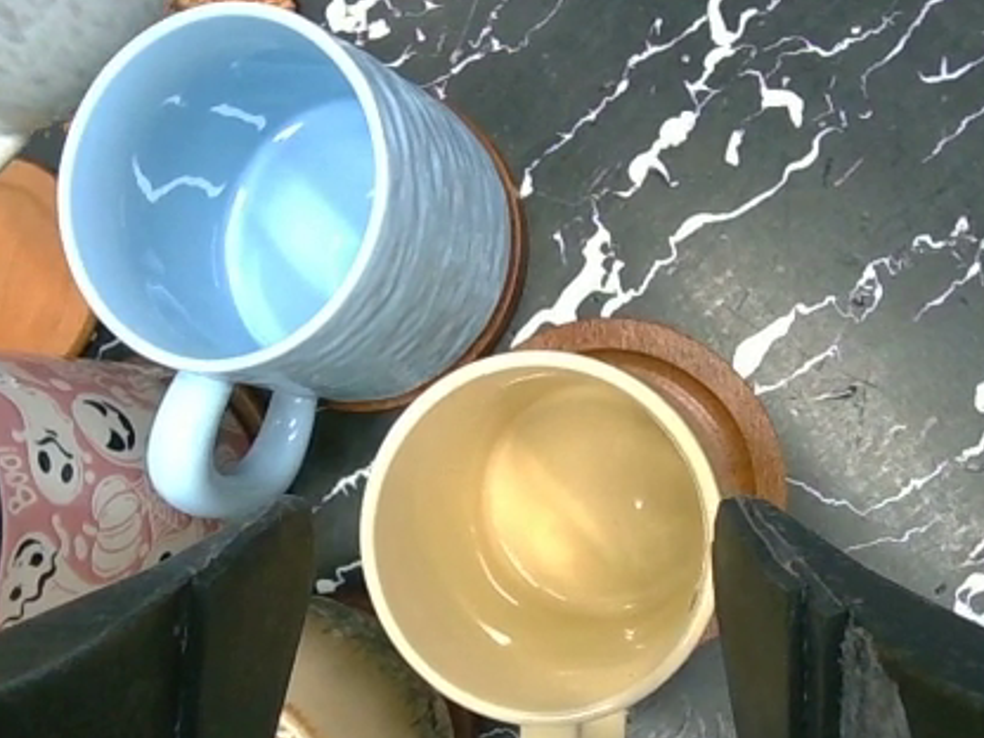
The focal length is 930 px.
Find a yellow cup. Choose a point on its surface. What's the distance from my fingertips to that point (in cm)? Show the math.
Where the fingertips would meet: pixel (511, 513), depth ≈ 14.9 cm
Yellow cup: pixel (542, 495), depth ≈ 29.2 cm
Ahead = object depth - fingertip depth = 29.2 - 14.9 = 14.3 cm
Right of the fingertips ≈ 0.2 cm
Down from the fingertips ≈ 1.0 cm
Distance = sqrt(ahead^2 + right^2 + down^2) = sqrt(14.3^2 + 0.2^2 + 1.0^2) = 14.3 cm
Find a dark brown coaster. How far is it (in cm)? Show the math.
Position in the image: (684, 370)
Opposite edges: (580, 322), (784, 471)
Size in the image = sqrt((784 - 580)^2 + (471 - 322)^2) = 253 px
True size ≈ 7.8 cm
Distance from the camera = focal length * true size / size in the image = 930 * 7.8 / 253 = 28.7 cm
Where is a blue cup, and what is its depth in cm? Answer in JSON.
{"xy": [285, 221], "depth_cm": 30.6}
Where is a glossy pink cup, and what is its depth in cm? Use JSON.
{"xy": [17, 464], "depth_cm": 20.9}
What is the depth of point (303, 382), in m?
0.252
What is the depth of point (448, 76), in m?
0.314
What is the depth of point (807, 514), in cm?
29.0
